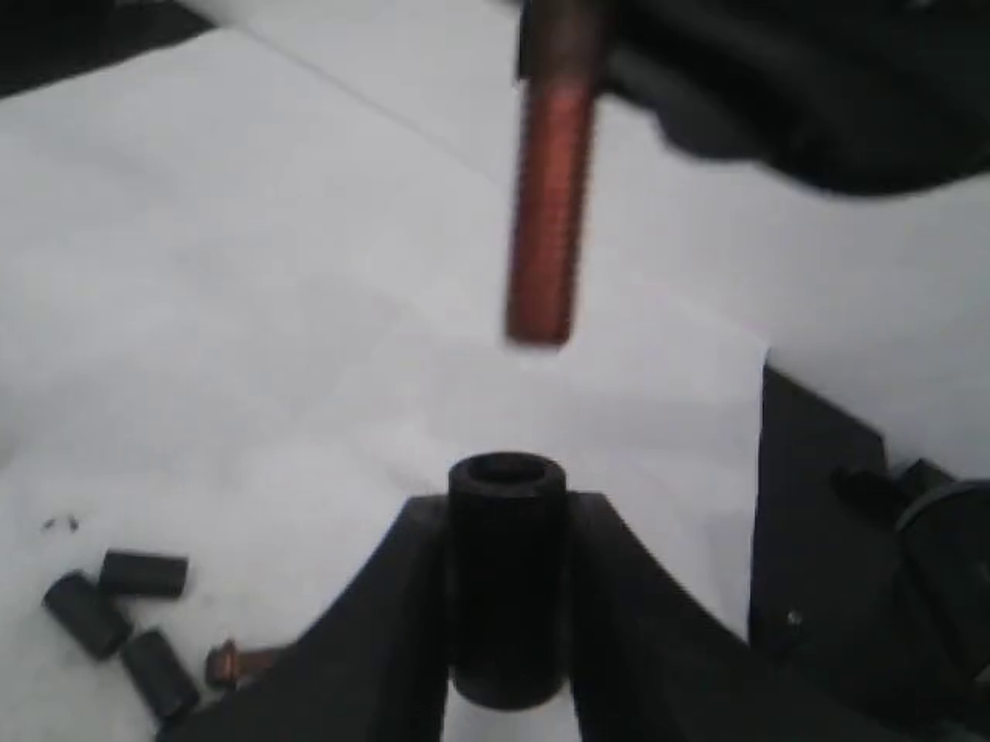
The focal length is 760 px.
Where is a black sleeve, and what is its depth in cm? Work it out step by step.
Position in the image: (509, 580)
Opposite edges: (508, 452), (508, 710)
Size in pixels = 710 − 452 = 258 px
True size ≈ 3.5 cm
Depth = focal length × true size ÷ size in pixels = 760 × 3.5 ÷ 258 = 10.3 cm
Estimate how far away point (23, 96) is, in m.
0.54
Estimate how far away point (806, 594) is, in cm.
50.2
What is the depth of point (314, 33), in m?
0.70
